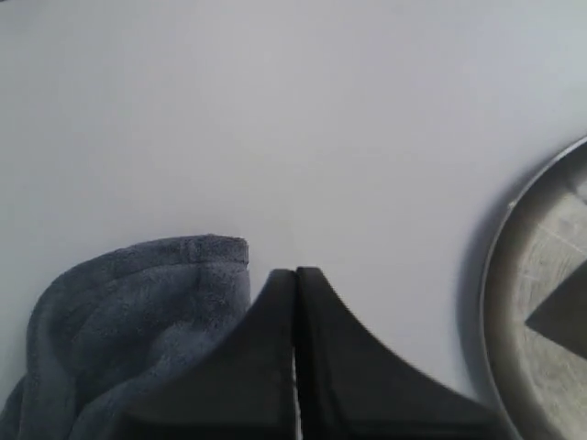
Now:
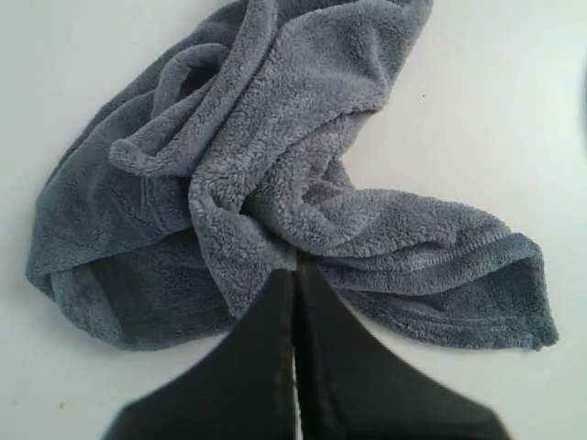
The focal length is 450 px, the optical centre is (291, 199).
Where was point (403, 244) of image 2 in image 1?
out of view
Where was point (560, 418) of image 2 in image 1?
out of view
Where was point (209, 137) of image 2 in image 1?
out of view
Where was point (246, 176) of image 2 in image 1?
out of view
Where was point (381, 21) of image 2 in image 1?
hidden
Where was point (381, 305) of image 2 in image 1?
out of view
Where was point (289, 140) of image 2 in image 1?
out of view
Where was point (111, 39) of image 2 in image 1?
out of view
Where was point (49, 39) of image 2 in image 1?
out of view
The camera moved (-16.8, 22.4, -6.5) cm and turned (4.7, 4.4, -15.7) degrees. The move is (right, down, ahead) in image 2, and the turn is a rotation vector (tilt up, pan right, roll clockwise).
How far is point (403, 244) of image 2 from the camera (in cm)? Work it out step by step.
Same point in image 1: out of view, so can't triangulate
Depth by eye ≈ 27.9 cm
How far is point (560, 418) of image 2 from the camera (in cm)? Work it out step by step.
Same point in image 1: out of view, so can't triangulate
Depth by eye ≈ 30.9 cm
